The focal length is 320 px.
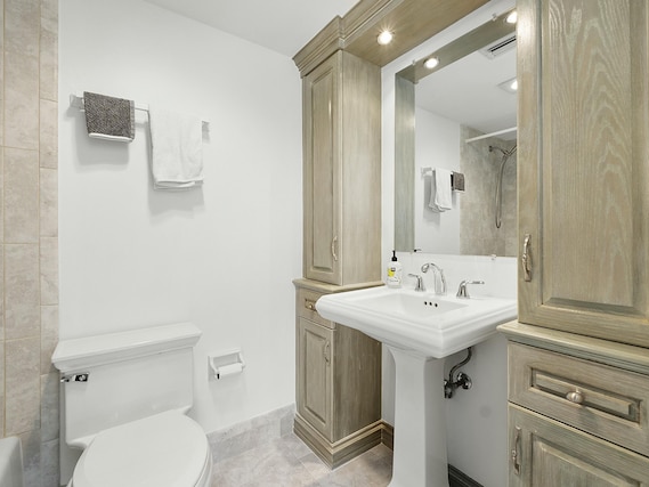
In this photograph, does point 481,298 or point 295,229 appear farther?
point 295,229

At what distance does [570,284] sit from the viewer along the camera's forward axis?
2.80ft

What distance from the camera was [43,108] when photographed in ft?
4.66

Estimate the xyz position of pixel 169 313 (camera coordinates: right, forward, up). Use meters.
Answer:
(-0.82, 1.71, -0.37)

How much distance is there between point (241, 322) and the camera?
192 centimetres

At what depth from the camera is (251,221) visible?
1958 millimetres

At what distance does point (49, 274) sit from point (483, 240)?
1982 mm

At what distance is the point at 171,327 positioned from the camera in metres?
1.63

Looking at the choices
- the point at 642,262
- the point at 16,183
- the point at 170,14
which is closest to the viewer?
the point at 642,262

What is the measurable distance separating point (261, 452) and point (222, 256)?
117cm

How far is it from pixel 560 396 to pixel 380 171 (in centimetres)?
146

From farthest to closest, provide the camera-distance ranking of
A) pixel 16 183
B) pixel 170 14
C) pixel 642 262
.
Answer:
pixel 170 14
pixel 16 183
pixel 642 262

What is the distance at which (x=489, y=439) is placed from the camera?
1.42m

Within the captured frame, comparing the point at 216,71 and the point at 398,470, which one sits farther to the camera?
the point at 216,71

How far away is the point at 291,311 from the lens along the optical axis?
6.98 ft

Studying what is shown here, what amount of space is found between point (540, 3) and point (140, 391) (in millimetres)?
2036

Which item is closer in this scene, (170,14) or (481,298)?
(481,298)

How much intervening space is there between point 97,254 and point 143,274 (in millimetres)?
214

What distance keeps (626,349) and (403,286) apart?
112cm

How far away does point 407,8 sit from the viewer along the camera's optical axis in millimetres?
1457

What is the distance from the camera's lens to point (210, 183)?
181cm

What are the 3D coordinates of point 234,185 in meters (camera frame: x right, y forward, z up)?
(-0.53, 1.89, 0.34)

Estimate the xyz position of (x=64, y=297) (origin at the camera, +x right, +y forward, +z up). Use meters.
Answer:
(-1.18, 1.47, -0.24)
